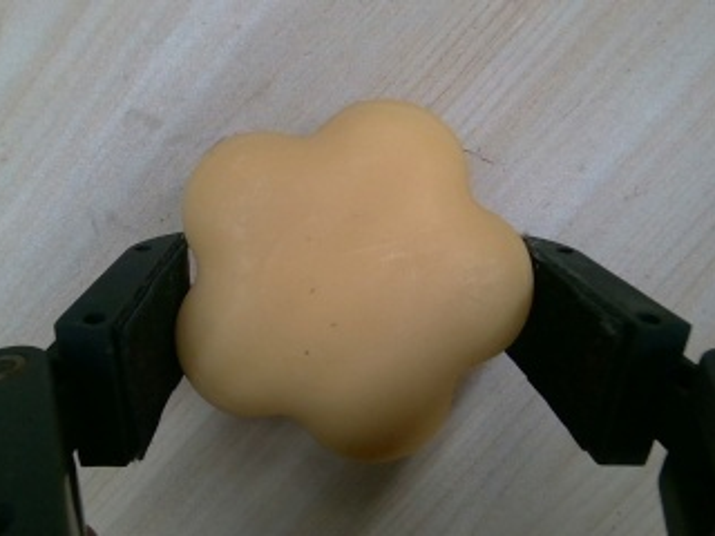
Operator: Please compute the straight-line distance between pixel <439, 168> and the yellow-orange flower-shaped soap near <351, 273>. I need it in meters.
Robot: 0.02 meters
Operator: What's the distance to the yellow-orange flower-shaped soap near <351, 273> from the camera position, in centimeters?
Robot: 8 centimeters
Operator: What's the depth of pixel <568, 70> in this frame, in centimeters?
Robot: 12 centimeters
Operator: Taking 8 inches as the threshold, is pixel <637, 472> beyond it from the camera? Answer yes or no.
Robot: no
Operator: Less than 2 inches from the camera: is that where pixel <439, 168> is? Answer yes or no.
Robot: no
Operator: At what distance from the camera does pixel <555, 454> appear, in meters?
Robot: 0.12 meters
